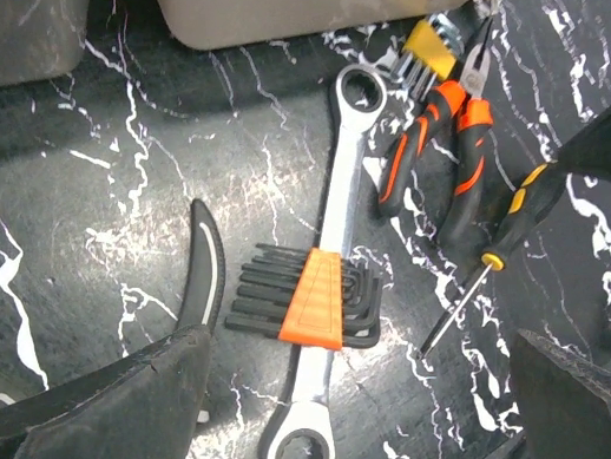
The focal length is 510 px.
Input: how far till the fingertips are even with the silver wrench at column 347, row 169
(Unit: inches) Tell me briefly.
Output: Something like 5.7 inches.
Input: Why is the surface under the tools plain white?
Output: It isn't plain white; it is dark with white, marble-like veins.
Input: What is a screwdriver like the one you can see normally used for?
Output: It is used for tightening or loosening screws.
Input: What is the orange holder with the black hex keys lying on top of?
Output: The silver wrench.
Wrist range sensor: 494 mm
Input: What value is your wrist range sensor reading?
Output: 494 mm.
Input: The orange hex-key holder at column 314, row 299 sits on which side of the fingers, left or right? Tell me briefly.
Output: I'd say left.
